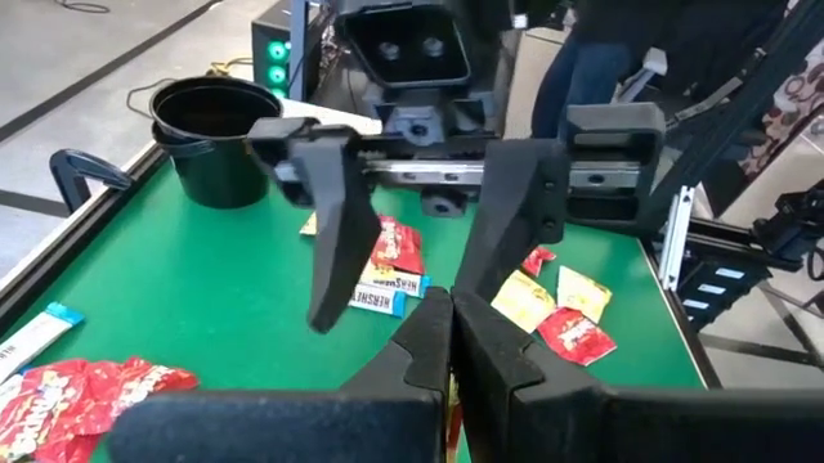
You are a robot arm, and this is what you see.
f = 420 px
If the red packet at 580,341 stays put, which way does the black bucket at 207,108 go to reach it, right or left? Right
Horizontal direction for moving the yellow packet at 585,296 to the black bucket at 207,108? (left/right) Left
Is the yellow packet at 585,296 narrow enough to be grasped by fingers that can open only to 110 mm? Yes
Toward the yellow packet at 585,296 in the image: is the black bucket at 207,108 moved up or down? Down
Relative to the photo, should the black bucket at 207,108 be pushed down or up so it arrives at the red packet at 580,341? Down
